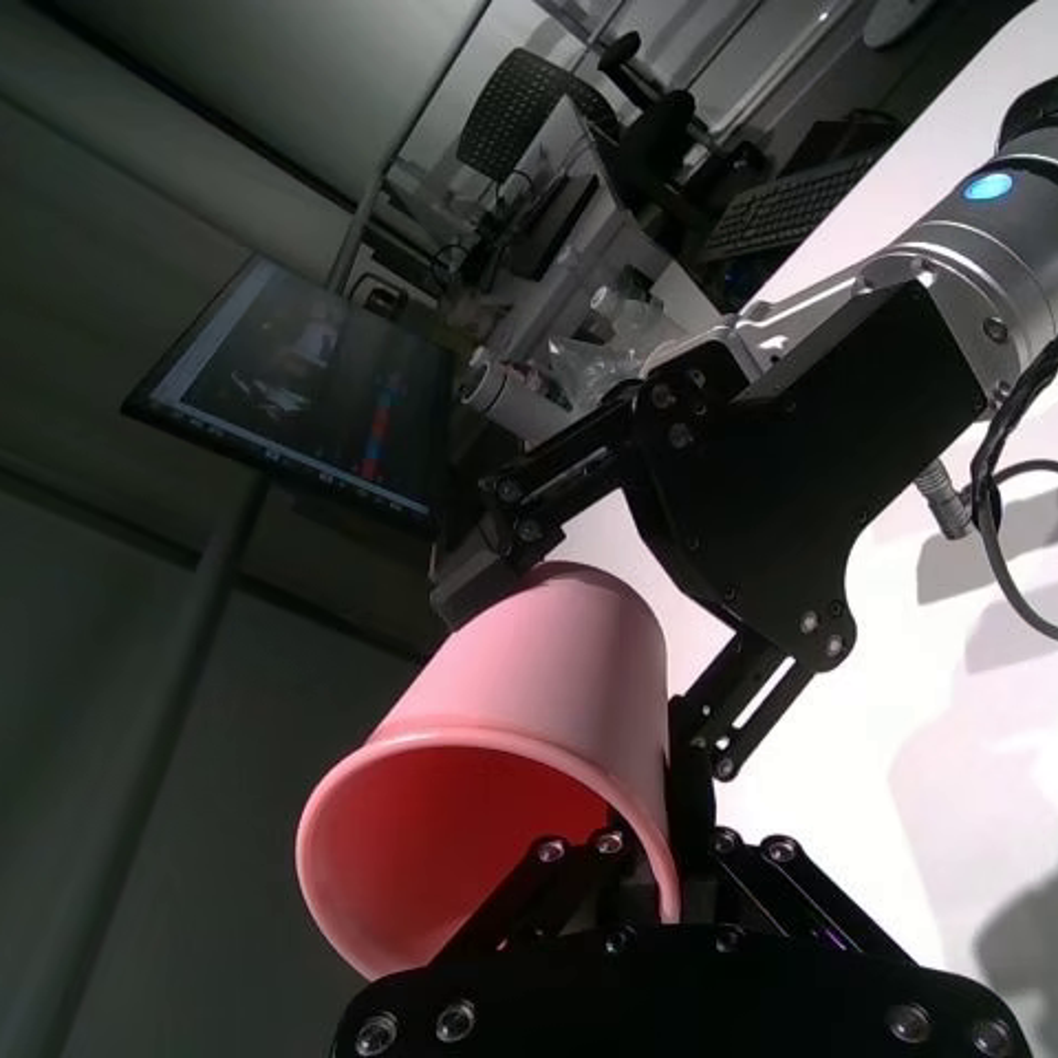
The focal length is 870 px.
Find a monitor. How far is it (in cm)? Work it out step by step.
Location: (289, 380)
Edge pixels: (185, 331), (445, 446)
Span in the image = √((445 - 185)² + (446 - 331)²) = 284 px
Real span ≈ 36.3 cm
Distance from the camera = focal length · real span / span in the image = 870 · 36.3 / 284 = 111.2 cm
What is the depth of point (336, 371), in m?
1.26
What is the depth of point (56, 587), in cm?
113.5
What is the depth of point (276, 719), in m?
1.20
